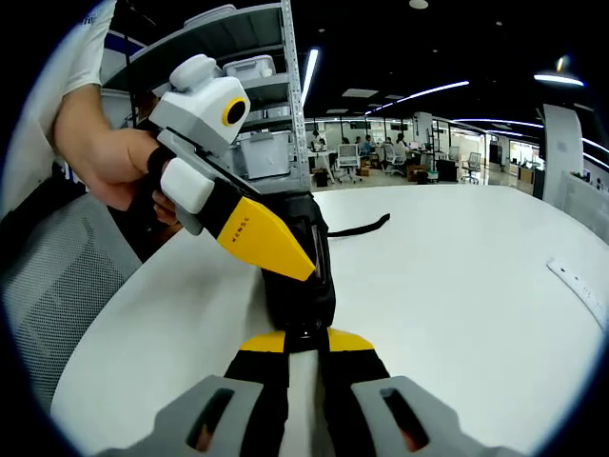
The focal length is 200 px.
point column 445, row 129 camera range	432.6 cm
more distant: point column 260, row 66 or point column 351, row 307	point column 260, row 66
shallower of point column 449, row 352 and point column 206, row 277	point column 449, row 352
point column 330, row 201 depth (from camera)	41.6 cm
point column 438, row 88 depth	296.7 cm
